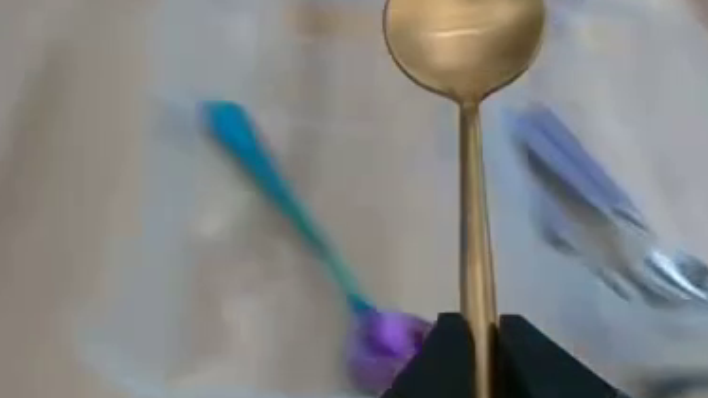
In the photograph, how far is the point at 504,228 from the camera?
32.1 cm

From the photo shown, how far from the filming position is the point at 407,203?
32.1cm

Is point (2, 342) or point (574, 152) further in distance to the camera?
point (574, 152)

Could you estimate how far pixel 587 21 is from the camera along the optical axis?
18.43 inches

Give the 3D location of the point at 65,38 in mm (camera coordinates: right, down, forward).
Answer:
(-147, -82, 346)

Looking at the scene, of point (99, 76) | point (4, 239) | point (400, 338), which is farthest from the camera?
point (99, 76)

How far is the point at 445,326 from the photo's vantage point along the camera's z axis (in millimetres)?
99

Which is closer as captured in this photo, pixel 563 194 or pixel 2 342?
pixel 2 342

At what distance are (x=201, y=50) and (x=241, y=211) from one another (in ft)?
0.367

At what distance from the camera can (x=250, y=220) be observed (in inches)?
11.67

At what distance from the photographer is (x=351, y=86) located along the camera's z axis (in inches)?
14.45

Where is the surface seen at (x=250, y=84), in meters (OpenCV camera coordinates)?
(-0.055, -0.062, 0.351)

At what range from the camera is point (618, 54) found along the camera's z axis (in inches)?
17.71

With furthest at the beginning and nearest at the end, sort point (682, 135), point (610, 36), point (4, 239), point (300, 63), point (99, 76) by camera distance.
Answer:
point (610, 36), point (682, 135), point (300, 63), point (99, 76), point (4, 239)

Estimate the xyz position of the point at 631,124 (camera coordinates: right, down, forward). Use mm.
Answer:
(189, -51, 401)

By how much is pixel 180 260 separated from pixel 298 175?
73 millimetres

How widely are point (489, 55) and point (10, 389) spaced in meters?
0.206

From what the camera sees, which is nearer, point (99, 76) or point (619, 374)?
point (619, 374)

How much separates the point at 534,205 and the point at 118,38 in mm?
242

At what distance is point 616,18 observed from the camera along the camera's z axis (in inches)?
18.98

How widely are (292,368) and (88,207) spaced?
11.5 centimetres

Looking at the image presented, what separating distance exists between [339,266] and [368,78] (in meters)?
0.135

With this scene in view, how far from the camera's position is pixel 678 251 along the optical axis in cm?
33.4
